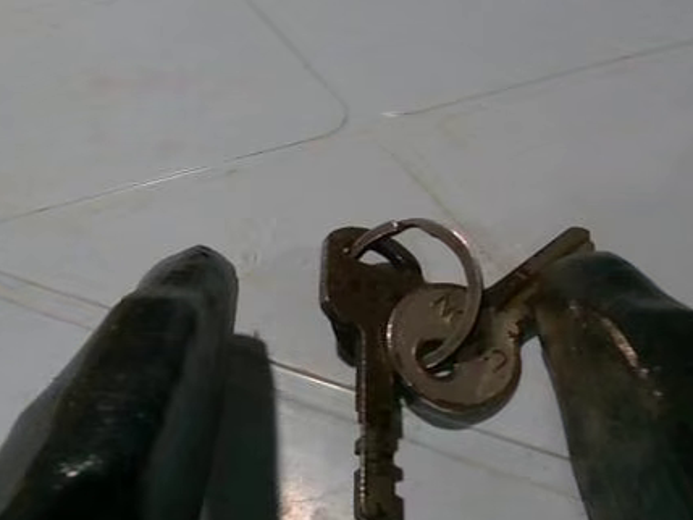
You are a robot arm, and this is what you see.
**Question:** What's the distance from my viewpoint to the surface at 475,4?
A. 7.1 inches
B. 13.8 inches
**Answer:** A

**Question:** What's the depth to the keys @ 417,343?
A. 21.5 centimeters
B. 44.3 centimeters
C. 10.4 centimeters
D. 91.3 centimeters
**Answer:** C

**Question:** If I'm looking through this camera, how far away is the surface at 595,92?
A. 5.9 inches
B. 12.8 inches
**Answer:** A

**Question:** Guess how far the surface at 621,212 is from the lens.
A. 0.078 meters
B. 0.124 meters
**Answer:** B

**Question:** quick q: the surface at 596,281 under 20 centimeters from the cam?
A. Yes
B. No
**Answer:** A

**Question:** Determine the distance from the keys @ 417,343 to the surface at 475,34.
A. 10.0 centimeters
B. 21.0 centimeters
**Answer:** A

